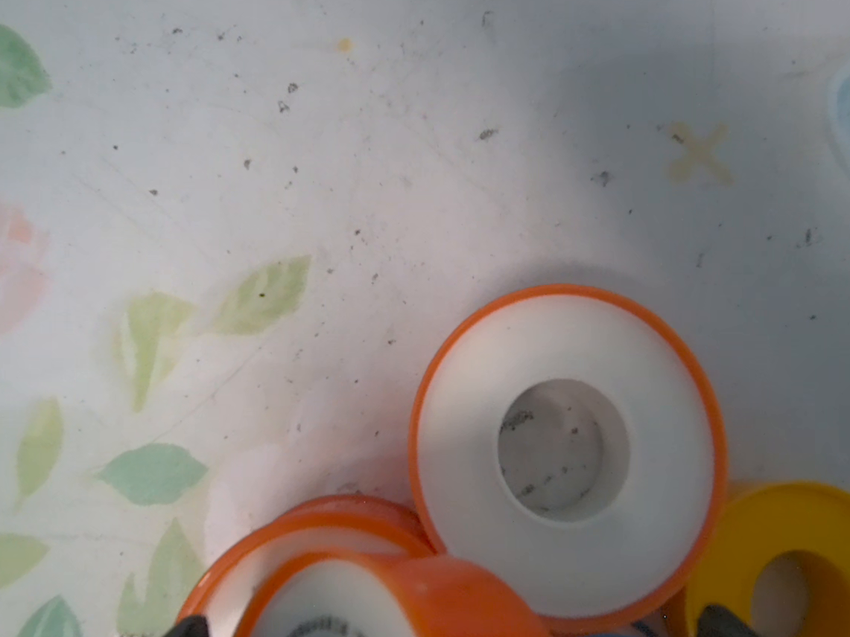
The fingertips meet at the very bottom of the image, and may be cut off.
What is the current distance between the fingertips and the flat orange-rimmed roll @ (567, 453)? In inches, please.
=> The gap is 2.5in.
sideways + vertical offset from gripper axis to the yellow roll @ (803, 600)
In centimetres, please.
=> You'd move 9.7cm to the right and 3.0cm down.
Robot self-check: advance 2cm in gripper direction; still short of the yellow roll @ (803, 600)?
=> yes
